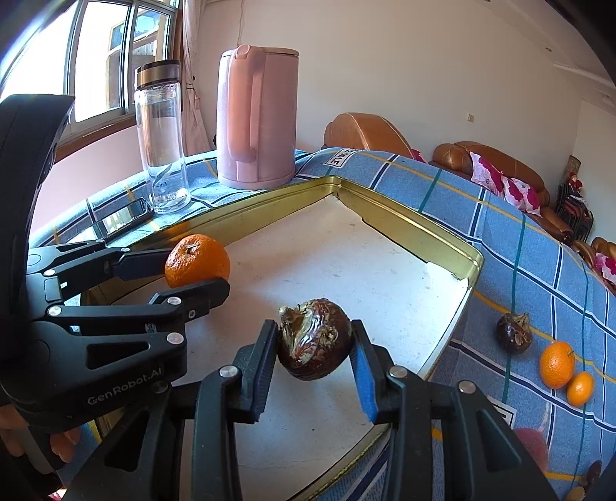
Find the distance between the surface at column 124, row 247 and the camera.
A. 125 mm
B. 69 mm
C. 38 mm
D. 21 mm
A
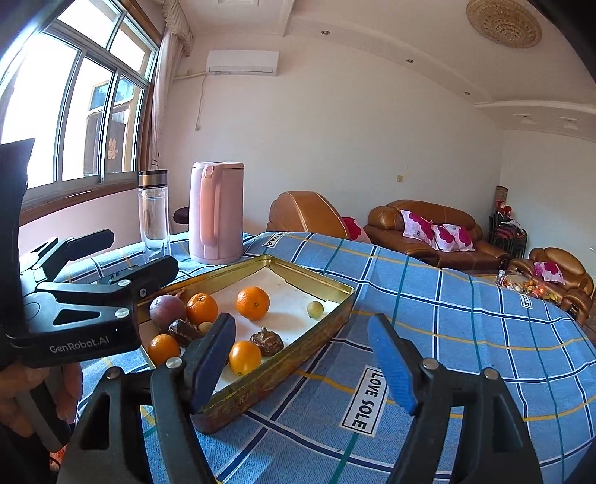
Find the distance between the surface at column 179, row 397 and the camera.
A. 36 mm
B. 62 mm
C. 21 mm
B
